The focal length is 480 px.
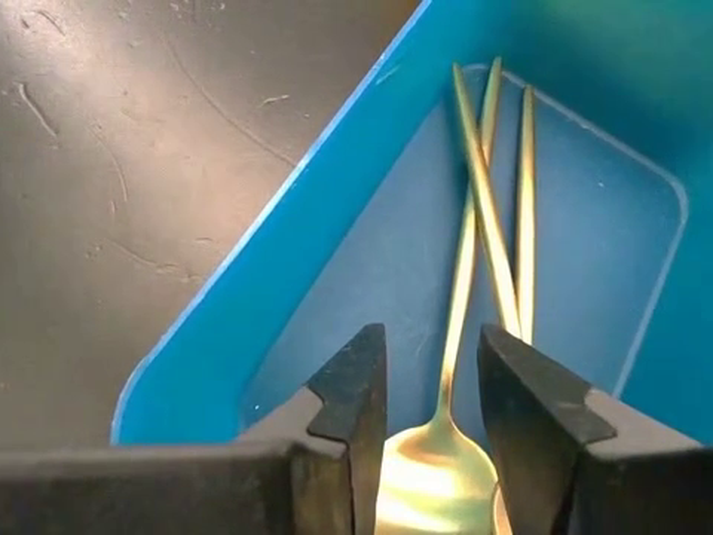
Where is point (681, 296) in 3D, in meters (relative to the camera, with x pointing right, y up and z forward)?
(0.118, -0.011, 0.167)

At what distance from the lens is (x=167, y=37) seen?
18.4cm

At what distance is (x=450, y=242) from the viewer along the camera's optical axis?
173 millimetres

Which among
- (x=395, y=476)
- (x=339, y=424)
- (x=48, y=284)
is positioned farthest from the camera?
(x=48, y=284)

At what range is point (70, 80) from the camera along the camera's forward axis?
0.175 metres

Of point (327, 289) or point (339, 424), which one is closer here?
point (339, 424)

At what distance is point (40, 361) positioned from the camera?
0.494ft

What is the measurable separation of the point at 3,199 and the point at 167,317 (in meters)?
0.065

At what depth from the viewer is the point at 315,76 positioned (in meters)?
0.186

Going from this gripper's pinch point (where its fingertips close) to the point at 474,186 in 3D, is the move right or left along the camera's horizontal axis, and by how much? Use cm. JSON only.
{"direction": "right", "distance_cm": 2.5}

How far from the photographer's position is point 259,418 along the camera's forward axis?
0.152 m

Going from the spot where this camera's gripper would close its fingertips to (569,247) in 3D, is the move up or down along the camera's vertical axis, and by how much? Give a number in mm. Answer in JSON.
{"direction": "up", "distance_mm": 26}

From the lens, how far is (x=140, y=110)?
175 millimetres

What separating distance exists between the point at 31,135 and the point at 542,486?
0.607 feet

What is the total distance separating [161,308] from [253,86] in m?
0.087

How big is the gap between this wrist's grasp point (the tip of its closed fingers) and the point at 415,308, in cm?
5.7

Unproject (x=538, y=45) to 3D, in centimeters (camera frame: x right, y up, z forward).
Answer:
(7.0, 8.5, 17.9)

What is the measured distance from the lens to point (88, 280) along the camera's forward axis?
0.158m

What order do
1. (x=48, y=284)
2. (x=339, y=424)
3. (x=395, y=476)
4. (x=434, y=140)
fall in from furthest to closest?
(x=434, y=140)
(x=48, y=284)
(x=395, y=476)
(x=339, y=424)

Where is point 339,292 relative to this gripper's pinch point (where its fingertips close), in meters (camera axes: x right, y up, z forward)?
(-0.024, 0.010, 0.056)

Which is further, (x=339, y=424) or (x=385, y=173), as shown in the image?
(x=385, y=173)

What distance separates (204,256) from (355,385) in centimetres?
10.6

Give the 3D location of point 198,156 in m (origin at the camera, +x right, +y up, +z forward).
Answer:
(-0.055, 0.039, 0.173)

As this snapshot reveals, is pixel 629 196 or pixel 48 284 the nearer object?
pixel 48 284

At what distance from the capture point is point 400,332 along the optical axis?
0.533 ft
